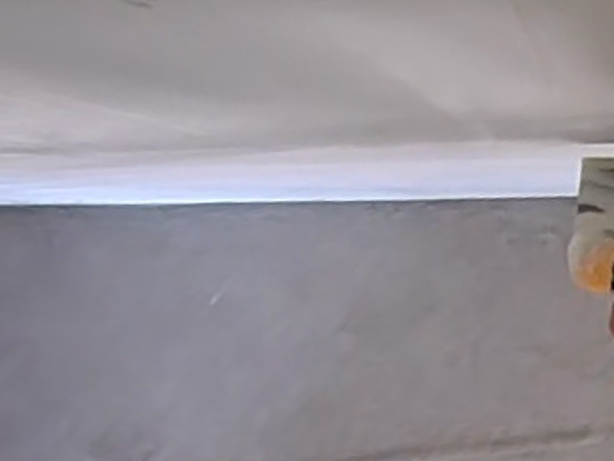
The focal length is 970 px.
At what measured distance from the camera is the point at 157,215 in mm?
2110

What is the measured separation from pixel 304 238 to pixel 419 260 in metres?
0.247

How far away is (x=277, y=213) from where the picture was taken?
2.037 meters

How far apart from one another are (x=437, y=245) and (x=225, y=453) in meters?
0.636

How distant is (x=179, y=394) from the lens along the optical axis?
2105 mm

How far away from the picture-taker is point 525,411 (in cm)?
191.3

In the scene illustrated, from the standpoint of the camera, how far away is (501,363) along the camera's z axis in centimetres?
190.9

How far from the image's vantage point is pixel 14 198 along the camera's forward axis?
174.0 centimetres

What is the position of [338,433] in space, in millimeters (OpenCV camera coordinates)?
(72, 421, 2026)

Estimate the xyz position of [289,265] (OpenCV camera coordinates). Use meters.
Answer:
(-0.030, 0.074, 2.033)

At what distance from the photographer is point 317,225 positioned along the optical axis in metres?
2.010

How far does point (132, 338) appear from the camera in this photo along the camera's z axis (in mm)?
2142

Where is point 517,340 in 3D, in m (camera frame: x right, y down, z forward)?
(0.424, 0.219, 1.902)

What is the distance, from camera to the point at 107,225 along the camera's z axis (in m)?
2.158
